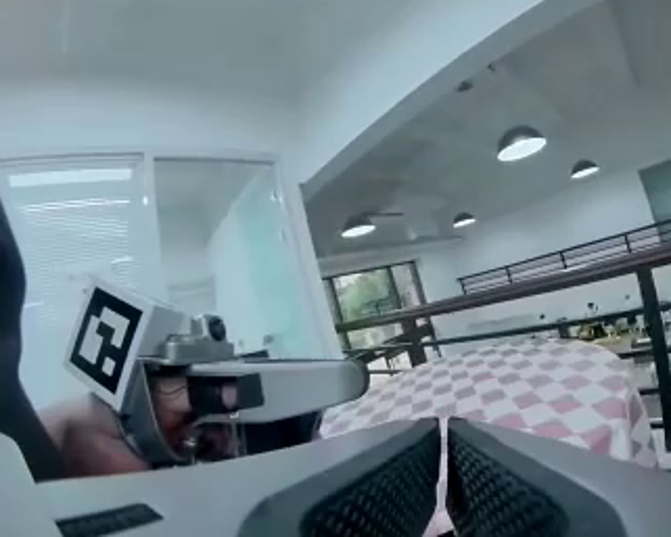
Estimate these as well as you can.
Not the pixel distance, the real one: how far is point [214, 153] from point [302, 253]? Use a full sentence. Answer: The direct distance between point [214, 153] and point [302, 253] works out to 95.2 cm.
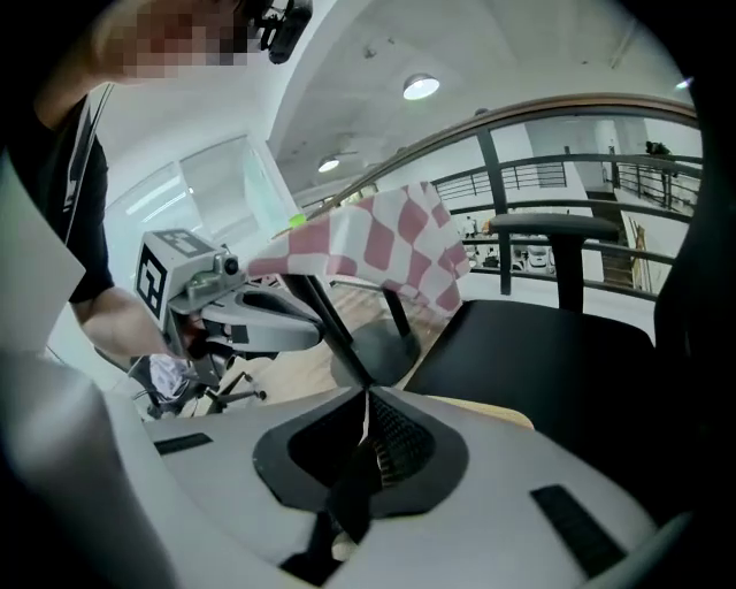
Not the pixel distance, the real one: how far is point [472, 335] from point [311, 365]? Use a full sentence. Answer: The direct distance between point [472, 335] and point [311, 365] works out to 108.3 cm.
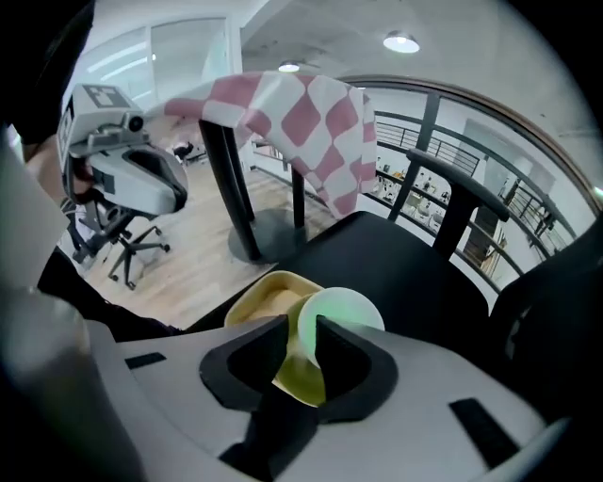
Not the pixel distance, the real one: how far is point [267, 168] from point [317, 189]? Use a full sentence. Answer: The direct distance between point [267, 168] and point [317, 189] works out to 192.2 cm.
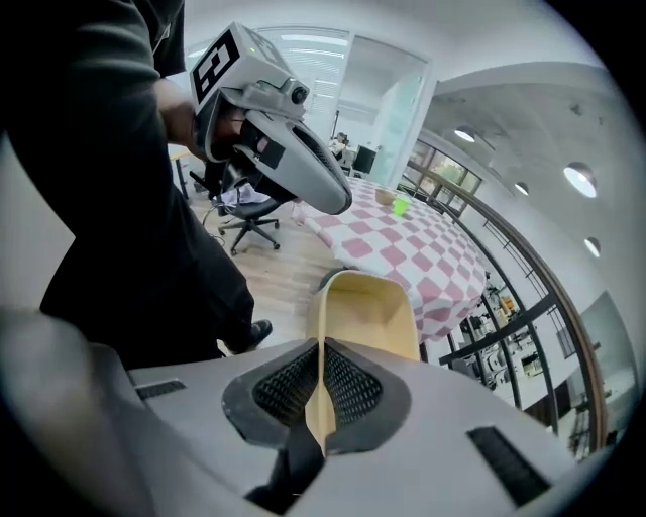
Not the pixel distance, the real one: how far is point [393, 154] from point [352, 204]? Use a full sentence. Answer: The direct distance between point [393, 154] and point [352, 204] works out to 186.0 cm.
